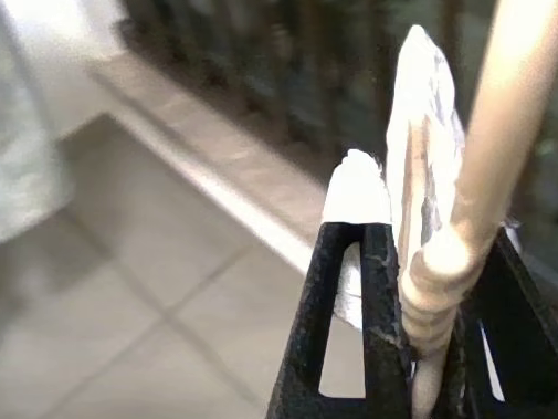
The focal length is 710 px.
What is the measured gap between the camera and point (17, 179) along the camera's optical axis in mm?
1253

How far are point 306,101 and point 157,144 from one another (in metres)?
0.63

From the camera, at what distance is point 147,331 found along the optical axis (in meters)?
1.53

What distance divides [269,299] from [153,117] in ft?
1.77

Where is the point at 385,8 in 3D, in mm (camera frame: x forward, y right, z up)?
(989, 149, 280)

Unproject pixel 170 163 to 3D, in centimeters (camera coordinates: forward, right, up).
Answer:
(184.7, -26.9, 11.8)

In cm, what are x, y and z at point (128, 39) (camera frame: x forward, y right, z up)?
(185.4, -37.6, 43.1)

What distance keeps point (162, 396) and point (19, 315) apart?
414 millimetres

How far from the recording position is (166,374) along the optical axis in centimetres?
144.9

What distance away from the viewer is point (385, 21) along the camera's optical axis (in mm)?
1006

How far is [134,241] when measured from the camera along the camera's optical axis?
5.614 feet

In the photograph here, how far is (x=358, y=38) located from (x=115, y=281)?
839mm

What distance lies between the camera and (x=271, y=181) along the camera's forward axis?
1532 mm

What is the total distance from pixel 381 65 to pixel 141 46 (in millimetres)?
942

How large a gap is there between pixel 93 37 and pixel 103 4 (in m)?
0.08

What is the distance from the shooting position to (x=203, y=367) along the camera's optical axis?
1446mm

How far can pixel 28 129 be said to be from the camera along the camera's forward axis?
1.24 meters

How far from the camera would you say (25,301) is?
164.4 cm
